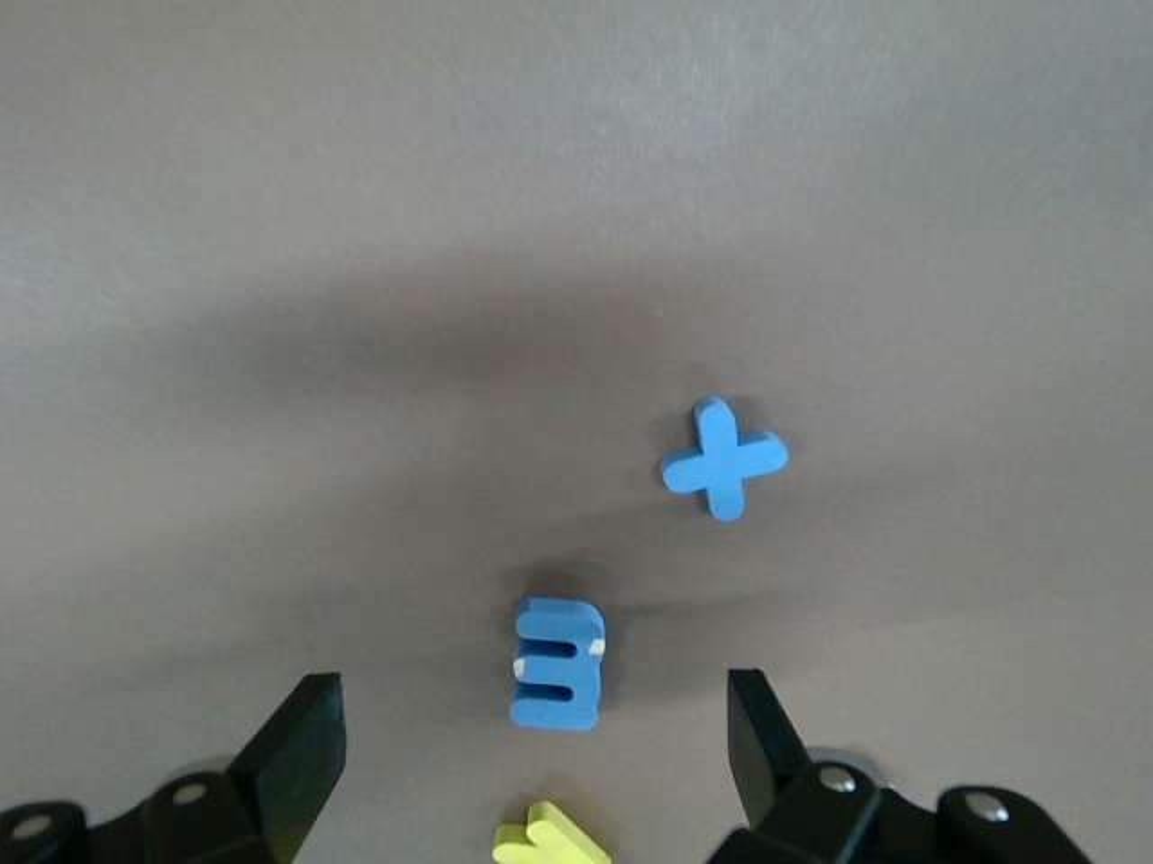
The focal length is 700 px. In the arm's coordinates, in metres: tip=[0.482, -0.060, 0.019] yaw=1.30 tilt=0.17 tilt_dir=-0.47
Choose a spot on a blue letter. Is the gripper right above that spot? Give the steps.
Blue letter: pixel (561, 666)
Going straight down, the gripper lands at: (540, 643)
Gap right in the picture ≈ 0.005 m
Gap up in the picture ≈ -0.008 m
Picture right, in the arm's axes = (cos(yaw), sin(yaw)) = (cos(1.30), sin(1.30)) = (0.267, 0.964)
Picture up, in the arm's axes = (-sin(yaw), cos(yaw)) = (-0.964, 0.267)
Move = gap right × picture right + gap up × picture up = 0.005 × (0.267, 0.964) + (-0.008) × (-0.964, 0.267) = (0.009, 0.003) m
Goal = tip + move = (0.482, -0.060) + (0.009, 0.003) = (0.491, -0.057) m
Distance to move = √(0.009² + 0.003²) = 0.009 m
Lined up (within 0.02 m)? 0.009 < 0.02, so yes
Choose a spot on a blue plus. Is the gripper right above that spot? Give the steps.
Blue plus: pixel (721, 458)
Going straight down, the gripper lands at: (540, 643)
Gap right in the picture ≈ 0.044 m
Gap up in the picture ≈ 0.051 m
Picture right, in the arm's axes = (cos(yaw), sin(yaw)) = (cos(1.30), sin(1.30)) = (0.267, 0.964)
Picture up, in the arm's axes = (-sin(yaw), cos(yaw)) = (-0.964, 0.267)
Move = gap right × picture right + gap up × picture up = 0.044 × (0.267, 0.964) + 0.051 × (-0.964, 0.267) = (-0.037, 0.056) m
Goal = tip + move = (0.482, -0.060) + (-0.037, 0.056) = (0.445, -0.004) m
Distance to move = √((-0.037)² + 0.056²) = 0.067 m
Lined up (within 0.02 m)? 0.067 ≥ 0.02, so no
